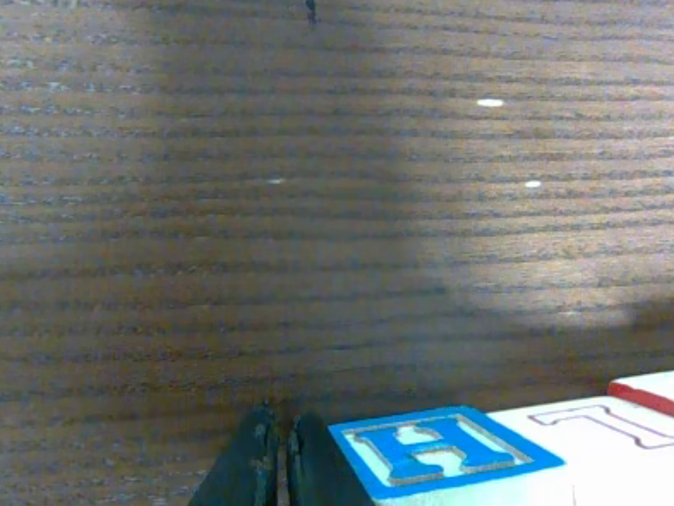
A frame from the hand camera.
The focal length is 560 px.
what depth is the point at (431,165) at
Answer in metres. Its depth is about 0.105 metres.
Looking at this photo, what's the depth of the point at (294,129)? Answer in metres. Close to 0.098 metres.
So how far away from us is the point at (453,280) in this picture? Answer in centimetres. It's about 10.7 centimetres away.
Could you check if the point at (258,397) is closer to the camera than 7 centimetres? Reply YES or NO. NO.
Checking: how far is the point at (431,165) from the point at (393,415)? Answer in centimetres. Somewhere around 4.7 centimetres.
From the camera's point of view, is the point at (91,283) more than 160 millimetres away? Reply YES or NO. NO.
